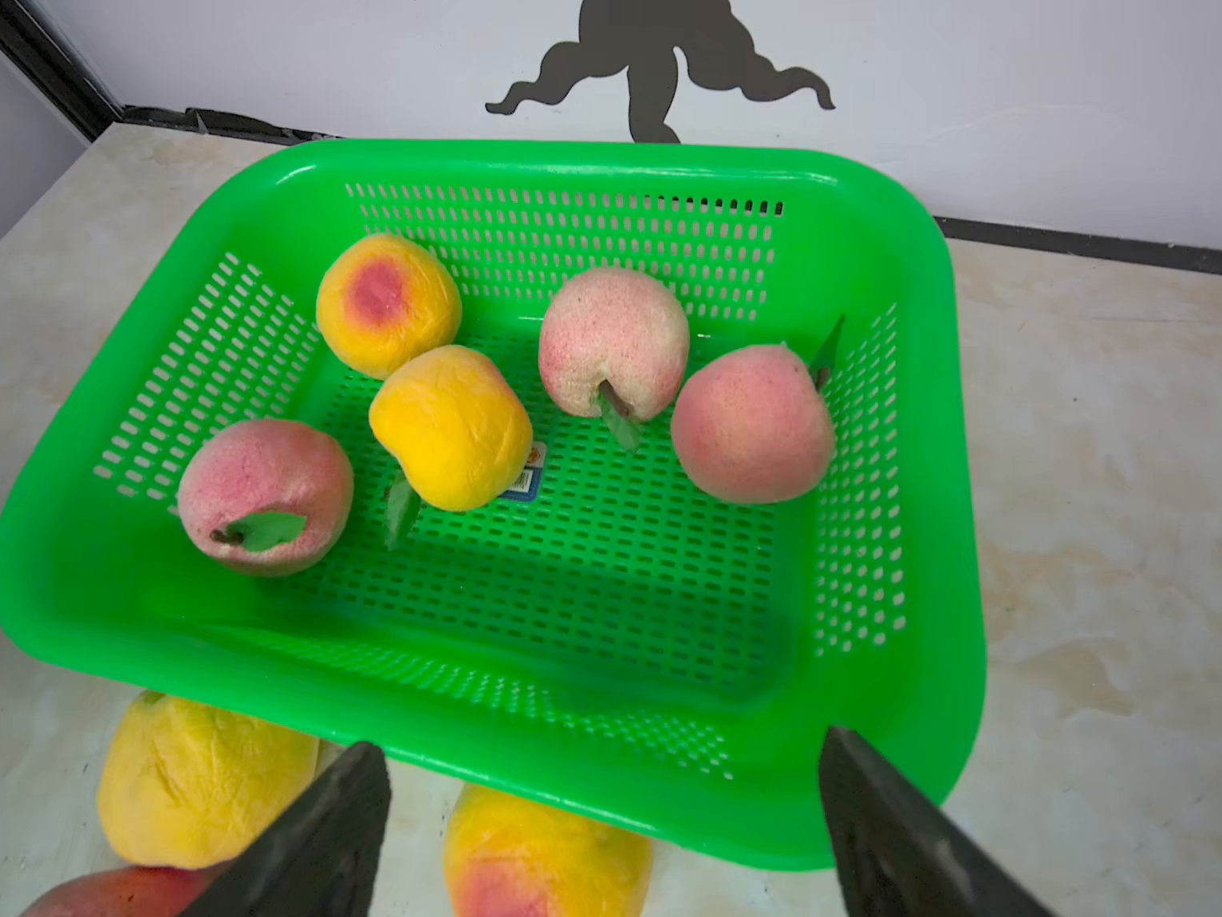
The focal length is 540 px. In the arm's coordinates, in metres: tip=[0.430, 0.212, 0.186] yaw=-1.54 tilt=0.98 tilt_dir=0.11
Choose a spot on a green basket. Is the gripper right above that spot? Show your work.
Green basket: at (612, 646)
Going straight down, the gripper lands at: (636, 777)
Gap right in the picture ~ -0.017 m
Gap up in the picture ~ 0.055 m
Picture right, in the arm's axes = (cos(yaw), sin(yaw)) = (cos(-1.54), sin(-1.54)) = (0.031, -1.000)
Picture up, in the arm's axes = (-sin(yaw), cos(yaw)) = (1.000, 0.031)
Move = gap right * picture right + gap up * picture up = -0.017 * (0.031, -1.000) + 0.055 * (1.000, 0.031) = (0.054, 0.019) m
New position = tip + move = (0.430, 0.212) + (0.054, 0.019) = (0.484, 0.231) m
Distance to move = sqrt(0.054**2 + 0.019**2) = 0.057 m
Lined up (within 0.02 m)? 0.057 >= 0.02, so no
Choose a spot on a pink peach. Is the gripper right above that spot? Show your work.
Pink peach: at (616, 324)
Going straight down, the gripper lands at: (636, 777)
Gap right in the picture ~ -0.005 m
Gap up in the picture ~ 0.180 m
Picture right, in the arm's axes = (cos(yaw), sin(yaw)) = (cos(-1.54), sin(-1.54)) = (0.031, -1.000)
Picture up, in the arm's axes = (-sin(yaw), cos(yaw)) = (1.000, 0.031)
Move = gap right * picture right + gap up * picture up = -0.005 * (0.031, -1.000) + 0.180 * (1.000, 0.031) = (0.180, 0.011) m
New position = tip + move = (0.430, 0.212) + (0.180, 0.011) = (0.610, 0.223) m
Distance to move = sqrt(0.180**2 + 0.011**2) = 0.180 m
Lined up (within 0.02 m)? 0.180 >= 0.02, so no
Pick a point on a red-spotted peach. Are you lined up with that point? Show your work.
Red-spotted peach: at (266, 487)
Going straight down, the gripper lands at: (636, 777)
Gap right in the picture ~ -0.171 m
Gap up in the picture ~ 0.110 m
Picture right, in the arm's axes = (cos(yaw), sin(yaw)) = (cos(-1.54), sin(-1.54)) = (0.031, -1.000)
Picture up, in the arm's axes = (-sin(yaw), cos(yaw)) = (1.000, 0.031)
Move = gap right * picture right + gap up * picture up = -0.171 * (0.031, -1.000) + 0.110 * (1.000, 0.031) = (0.105, 0.174) m
New position = tip + move = (0.430, 0.212) + (0.105, 0.174) = (0.535, 0.386) m
Distance to move = sqrt(0.105**2 + 0.174**2) = 0.203 m
Lined up (within 0.02 m)? 0.203 >= 0.02, so no
